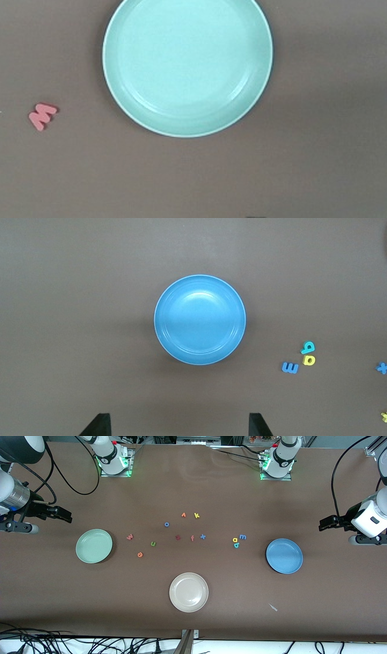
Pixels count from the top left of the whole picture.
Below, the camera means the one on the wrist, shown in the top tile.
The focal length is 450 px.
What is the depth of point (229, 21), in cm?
53.3
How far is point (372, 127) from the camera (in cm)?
57.3
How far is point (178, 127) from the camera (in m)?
0.550
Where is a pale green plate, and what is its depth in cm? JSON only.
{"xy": [186, 52], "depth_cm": 54.2}
